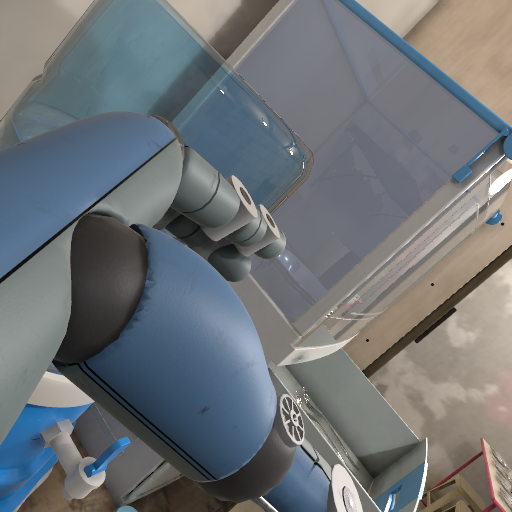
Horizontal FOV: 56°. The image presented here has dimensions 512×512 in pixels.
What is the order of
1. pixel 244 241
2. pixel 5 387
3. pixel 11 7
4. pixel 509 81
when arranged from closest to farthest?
pixel 5 387 → pixel 244 241 → pixel 11 7 → pixel 509 81

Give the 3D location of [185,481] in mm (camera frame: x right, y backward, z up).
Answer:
(-129, -874, -412)

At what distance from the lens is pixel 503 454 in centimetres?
426.9

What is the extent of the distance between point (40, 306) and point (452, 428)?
4998mm

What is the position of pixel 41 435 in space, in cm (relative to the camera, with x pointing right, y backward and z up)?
(-23.0, -51.2, -19.2)

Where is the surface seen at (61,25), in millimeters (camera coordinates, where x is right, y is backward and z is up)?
(-235, -577, 278)

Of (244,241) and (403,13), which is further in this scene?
(403,13)

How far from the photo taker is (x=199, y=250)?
1.035ft

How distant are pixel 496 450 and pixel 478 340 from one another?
3.209 ft

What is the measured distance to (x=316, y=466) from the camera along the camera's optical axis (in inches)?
6.71

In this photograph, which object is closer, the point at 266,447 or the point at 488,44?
the point at 266,447

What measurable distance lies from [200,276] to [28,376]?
49mm

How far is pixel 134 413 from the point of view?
12.4 centimetres

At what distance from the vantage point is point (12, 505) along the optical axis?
0.554 metres

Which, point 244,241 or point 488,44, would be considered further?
point 488,44

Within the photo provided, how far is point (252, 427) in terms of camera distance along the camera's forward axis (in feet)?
0.453

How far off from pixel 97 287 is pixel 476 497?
437.4cm

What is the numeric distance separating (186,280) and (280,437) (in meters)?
0.061

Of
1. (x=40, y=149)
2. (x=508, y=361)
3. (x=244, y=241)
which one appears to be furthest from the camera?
(x=508, y=361)

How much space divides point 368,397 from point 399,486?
212 millimetres

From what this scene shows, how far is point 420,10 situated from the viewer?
3.549 feet

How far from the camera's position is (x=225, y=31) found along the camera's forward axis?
0.753m

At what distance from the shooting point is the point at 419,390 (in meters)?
4.588
